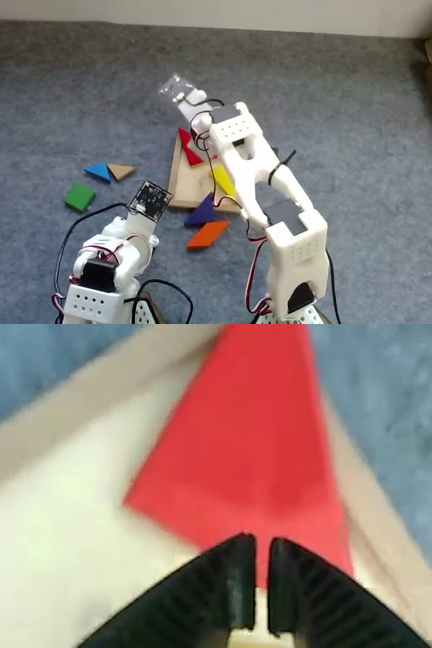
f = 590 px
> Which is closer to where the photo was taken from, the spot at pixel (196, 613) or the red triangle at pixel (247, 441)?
The spot at pixel (196, 613).
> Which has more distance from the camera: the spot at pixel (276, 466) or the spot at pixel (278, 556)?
The spot at pixel (276, 466).
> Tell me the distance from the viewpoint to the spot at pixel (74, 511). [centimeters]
Roughly 14.7 cm.
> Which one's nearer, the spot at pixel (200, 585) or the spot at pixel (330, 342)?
The spot at pixel (200, 585).
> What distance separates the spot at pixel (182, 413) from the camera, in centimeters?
Roughly 13.7 cm.
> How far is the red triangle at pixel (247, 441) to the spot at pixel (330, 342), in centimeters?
Roughly 3.1 cm.
